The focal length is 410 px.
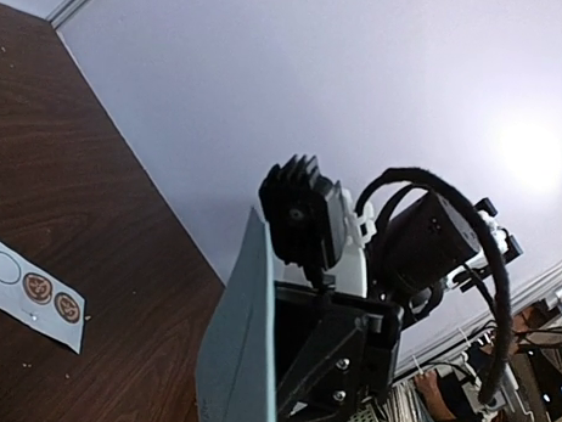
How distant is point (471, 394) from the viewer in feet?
2.574

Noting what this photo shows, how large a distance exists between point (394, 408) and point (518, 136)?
1.953 feet

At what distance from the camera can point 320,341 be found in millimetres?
190

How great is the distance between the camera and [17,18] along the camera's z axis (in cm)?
55.0

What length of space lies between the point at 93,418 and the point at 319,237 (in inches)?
9.95

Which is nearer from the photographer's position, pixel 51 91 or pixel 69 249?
pixel 69 249

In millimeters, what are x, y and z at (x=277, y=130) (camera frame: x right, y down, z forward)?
(-5, -146, 739)

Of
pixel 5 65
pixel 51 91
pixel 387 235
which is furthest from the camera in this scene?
pixel 51 91

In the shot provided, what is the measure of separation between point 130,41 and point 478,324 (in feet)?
2.947

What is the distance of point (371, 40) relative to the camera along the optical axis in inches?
27.73

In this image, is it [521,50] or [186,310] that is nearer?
[186,310]

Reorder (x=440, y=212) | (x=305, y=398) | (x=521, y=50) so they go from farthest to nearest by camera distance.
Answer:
(x=521, y=50), (x=440, y=212), (x=305, y=398)

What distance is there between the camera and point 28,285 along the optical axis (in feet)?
1.002

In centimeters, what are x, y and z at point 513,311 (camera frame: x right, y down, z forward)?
(48.8, 20.1, 74.2)

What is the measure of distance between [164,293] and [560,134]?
31.31 inches

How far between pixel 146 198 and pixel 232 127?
8.38 inches

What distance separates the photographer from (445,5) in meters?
0.683

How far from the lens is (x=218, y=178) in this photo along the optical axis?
756 millimetres

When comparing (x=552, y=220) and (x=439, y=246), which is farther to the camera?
(x=552, y=220)

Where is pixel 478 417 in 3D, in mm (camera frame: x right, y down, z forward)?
(481, 483, 816)

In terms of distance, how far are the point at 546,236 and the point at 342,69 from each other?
533mm

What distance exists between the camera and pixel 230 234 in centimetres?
76.8

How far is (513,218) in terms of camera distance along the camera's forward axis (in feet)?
2.397
